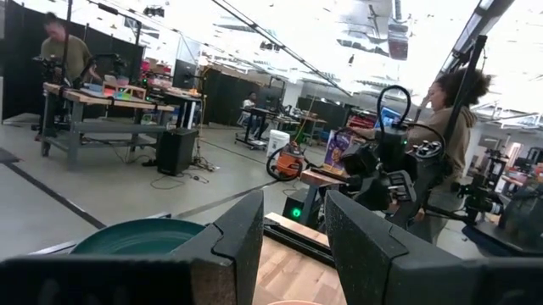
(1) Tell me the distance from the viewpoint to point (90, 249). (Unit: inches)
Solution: 12.4 inches.
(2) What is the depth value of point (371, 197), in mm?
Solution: 464 millimetres.
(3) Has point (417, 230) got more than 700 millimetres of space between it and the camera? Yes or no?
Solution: Yes.
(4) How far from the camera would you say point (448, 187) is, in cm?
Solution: 172.8 centimetres.
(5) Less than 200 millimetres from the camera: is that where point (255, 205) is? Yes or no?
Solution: Yes.
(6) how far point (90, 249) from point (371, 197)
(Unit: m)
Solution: 0.407 metres.
